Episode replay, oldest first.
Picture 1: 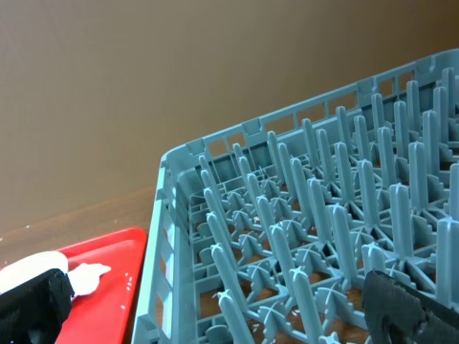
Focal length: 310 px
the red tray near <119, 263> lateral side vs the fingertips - left
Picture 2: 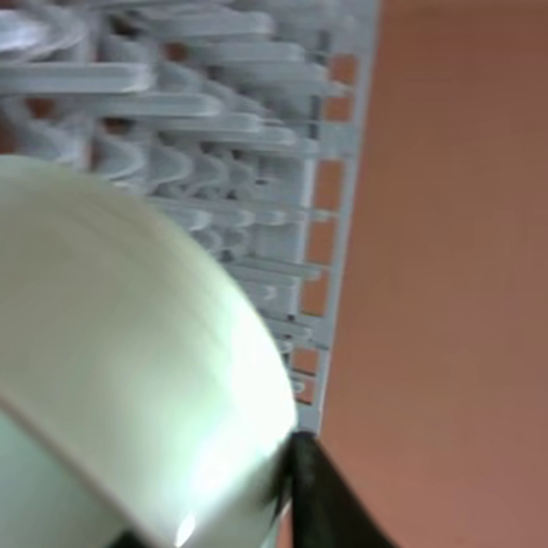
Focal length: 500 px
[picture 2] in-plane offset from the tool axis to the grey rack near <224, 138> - left 2 cm, up 1 cm
